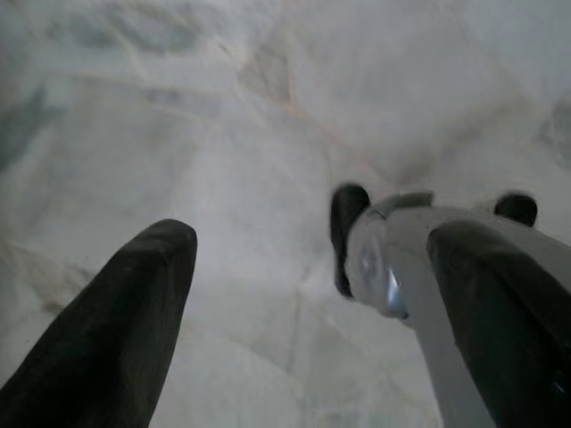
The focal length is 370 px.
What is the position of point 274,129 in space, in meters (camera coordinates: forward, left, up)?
(0.610, 0.021, 0.140)

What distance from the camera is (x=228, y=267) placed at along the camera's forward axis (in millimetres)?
630

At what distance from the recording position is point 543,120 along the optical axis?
59.1 centimetres

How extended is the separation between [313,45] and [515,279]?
60.5cm

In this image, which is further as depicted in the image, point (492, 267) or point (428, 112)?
point (428, 112)

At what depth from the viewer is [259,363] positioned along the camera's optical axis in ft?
2.098

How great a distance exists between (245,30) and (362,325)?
54.0 cm

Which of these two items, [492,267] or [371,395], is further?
[371,395]

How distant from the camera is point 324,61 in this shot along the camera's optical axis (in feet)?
1.966

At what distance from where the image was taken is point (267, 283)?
2.058 ft

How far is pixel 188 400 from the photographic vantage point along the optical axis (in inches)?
25.68

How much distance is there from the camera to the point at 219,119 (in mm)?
615

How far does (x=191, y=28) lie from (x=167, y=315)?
2.114 ft

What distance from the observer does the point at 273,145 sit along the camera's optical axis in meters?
0.612

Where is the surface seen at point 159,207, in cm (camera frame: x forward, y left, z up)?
(63.1, 22.1, 1.0)

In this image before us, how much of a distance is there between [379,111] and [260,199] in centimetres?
24.6

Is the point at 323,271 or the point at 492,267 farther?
the point at 323,271

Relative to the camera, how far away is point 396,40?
590mm

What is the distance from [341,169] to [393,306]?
0.388m

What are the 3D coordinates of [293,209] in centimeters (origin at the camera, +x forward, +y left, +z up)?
(61.5, -1.1, 0.7)
